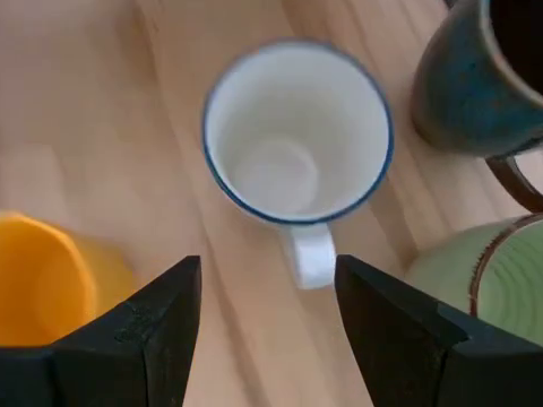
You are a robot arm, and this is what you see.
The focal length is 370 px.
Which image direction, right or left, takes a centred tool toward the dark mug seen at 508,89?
right
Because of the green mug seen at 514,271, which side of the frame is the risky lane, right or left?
right
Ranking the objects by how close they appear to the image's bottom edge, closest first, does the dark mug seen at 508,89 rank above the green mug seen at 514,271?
no
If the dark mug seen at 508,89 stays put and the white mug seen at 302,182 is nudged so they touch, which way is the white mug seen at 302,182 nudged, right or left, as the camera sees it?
right
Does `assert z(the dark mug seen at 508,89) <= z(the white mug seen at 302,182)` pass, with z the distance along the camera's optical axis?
yes
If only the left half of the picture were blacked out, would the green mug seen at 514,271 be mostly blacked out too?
no
